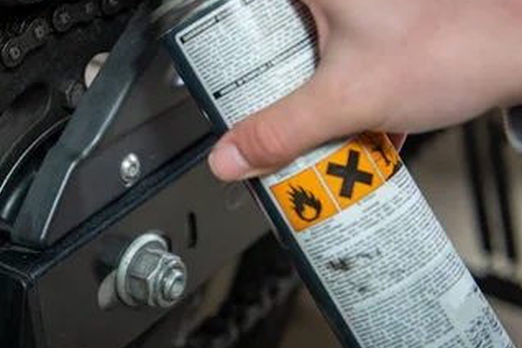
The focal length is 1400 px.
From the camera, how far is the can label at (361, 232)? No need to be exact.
511 mm, roughly.
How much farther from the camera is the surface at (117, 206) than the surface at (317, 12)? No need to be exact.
77 mm farther.
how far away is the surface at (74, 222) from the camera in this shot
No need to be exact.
Maybe 565 mm.
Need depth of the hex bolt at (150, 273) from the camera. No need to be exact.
Approximately 571 mm.
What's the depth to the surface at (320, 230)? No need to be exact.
The depth is 512 mm.
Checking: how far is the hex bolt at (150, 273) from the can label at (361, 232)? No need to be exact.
Roughly 98 mm.
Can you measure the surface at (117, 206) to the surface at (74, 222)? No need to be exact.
approx 22 mm
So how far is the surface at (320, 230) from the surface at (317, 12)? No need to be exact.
roughly 80 mm
